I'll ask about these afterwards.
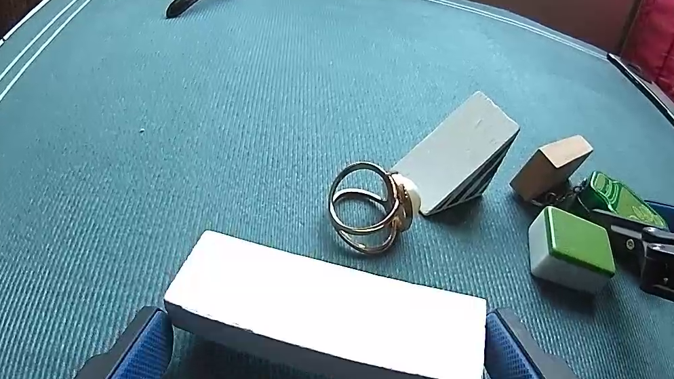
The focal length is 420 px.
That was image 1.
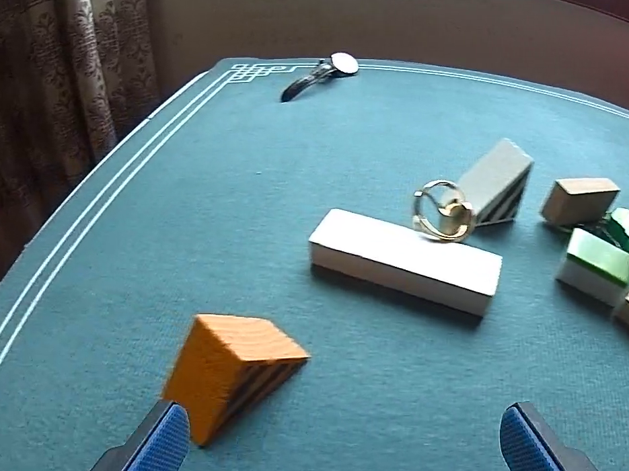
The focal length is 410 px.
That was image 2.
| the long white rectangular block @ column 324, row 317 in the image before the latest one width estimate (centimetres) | 3.2 |
